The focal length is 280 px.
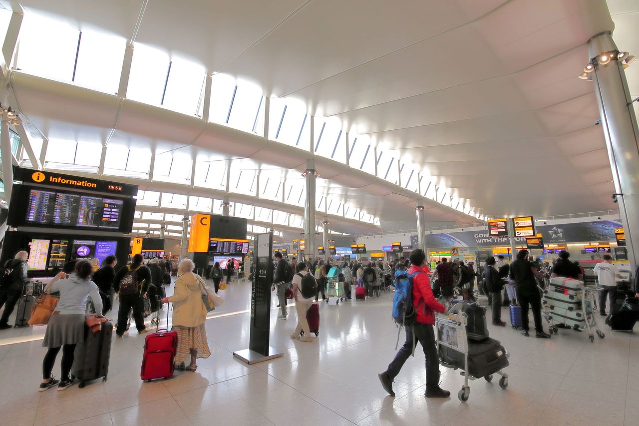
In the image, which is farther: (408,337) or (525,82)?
(525,82)

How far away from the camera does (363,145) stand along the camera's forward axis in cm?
1778

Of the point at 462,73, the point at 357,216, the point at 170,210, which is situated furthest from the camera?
the point at 357,216

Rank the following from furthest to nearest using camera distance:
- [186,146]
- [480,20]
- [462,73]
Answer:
[186,146] → [462,73] → [480,20]

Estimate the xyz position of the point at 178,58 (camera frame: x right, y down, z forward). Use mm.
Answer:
(-4682, -5121, 9359)

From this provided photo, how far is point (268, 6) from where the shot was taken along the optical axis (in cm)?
680

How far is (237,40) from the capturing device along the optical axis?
820 centimetres

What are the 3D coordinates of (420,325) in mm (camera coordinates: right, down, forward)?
(1112, 1247, 3117)

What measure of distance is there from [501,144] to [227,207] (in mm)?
17387

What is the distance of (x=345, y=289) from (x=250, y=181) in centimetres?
1674

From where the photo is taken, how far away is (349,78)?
31.4ft

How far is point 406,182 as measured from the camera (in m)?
21.5

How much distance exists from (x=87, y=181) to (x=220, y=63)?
550 centimetres

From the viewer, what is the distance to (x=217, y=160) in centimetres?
1573

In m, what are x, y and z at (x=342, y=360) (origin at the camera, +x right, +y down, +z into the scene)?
(0.35, 2.27, 4.33)

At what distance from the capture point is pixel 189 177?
2009 cm

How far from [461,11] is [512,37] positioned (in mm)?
1714

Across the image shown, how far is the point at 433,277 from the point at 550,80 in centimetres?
701

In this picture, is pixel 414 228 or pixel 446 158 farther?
pixel 414 228

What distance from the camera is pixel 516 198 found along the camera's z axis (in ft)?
70.3

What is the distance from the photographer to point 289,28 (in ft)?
24.7

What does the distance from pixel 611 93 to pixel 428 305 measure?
6.58 m

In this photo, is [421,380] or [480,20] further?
[480,20]
